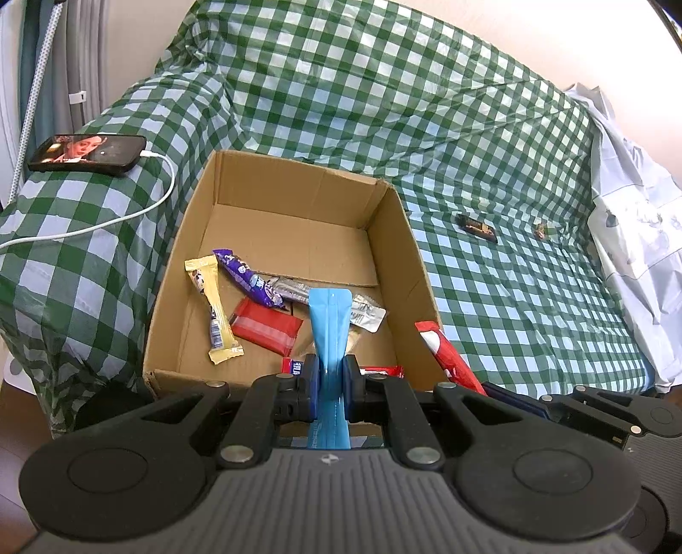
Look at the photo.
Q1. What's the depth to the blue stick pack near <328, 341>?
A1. ~162mm.

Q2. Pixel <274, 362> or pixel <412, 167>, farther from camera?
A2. Pixel <412, 167>.

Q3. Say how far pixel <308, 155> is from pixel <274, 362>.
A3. ~535mm.

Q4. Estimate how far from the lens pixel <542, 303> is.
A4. ~626mm.

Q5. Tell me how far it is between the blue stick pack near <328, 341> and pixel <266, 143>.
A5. ~674mm.

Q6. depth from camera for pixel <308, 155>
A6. ~712mm.

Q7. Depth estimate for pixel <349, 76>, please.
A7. ~628mm.

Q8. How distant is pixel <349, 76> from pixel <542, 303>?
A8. ~702mm.

